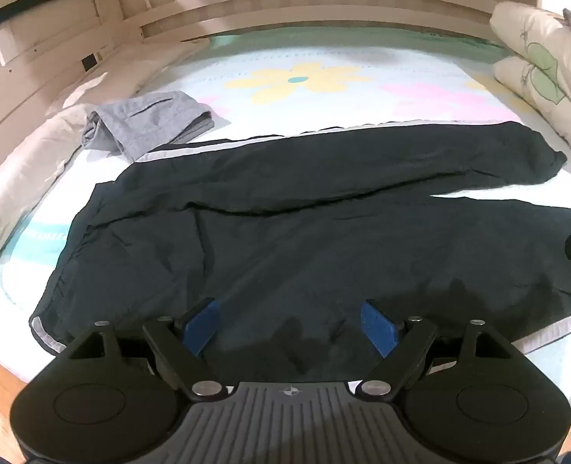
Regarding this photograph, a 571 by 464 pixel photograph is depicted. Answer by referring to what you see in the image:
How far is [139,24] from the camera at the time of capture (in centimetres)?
96.1

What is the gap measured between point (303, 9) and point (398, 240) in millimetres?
1145

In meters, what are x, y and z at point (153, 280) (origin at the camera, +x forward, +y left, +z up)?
(0.261, 0.131, -0.048)

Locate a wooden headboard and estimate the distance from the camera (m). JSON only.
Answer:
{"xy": [294, 15], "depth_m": 0.959}

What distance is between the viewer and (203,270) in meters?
0.27

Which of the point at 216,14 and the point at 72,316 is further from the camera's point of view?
the point at 216,14

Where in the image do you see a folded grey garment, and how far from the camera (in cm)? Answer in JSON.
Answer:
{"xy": [147, 123], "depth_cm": 46.7}

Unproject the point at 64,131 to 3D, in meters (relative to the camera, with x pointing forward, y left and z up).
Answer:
(0.541, 0.571, 0.263)

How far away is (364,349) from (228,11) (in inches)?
53.18

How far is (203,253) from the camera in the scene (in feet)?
0.92

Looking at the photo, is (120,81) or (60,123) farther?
(120,81)

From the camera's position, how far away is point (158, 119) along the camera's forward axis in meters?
0.48

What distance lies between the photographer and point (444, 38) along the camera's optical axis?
0.89 meters

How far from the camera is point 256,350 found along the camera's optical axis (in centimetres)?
22.5

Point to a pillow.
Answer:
[27, 180]

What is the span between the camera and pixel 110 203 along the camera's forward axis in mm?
337

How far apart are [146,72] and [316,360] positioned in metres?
1.03

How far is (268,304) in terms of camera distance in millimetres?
251

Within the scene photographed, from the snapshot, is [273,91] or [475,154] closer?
[475,154]

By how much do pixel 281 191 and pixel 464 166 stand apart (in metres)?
0.26
